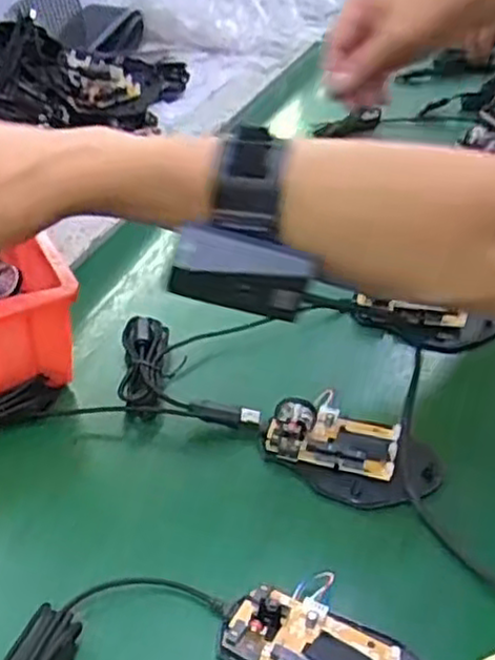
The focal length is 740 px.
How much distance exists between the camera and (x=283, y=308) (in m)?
0.373

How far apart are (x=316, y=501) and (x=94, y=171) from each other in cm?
22.3

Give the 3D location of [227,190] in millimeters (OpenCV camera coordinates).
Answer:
(-11, -65, 377)

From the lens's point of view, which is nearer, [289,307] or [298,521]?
[289,307]

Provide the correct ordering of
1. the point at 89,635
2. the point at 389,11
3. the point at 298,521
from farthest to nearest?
1. the point at 389,11
2. the point at 298,521
3. the point at 89,635

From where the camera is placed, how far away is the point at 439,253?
0.374 metres

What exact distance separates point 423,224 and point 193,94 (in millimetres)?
631

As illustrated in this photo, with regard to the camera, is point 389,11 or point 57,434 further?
point 389,11

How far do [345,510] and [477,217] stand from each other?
0.175m

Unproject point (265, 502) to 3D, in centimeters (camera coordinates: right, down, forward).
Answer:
(1.1, 10.6, 43.9)

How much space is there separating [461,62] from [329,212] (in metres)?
0.710

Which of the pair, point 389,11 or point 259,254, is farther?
point 389,11

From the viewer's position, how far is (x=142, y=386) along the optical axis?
480 mm

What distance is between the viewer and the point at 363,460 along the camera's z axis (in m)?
0.445

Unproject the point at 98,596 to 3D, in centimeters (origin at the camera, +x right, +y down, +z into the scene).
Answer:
(-7.9, 14.1, 36.7)

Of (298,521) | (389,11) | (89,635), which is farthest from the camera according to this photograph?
(389,11)

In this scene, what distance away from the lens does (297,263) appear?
36.5 centimetres

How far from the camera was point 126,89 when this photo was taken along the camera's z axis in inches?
32.74

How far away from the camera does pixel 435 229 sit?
0.373 m

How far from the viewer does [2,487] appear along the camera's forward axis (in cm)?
43.3

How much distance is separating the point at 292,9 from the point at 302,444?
2.800 feet

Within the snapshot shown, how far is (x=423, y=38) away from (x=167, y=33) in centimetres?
46.0

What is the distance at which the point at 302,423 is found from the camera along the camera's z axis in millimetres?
459
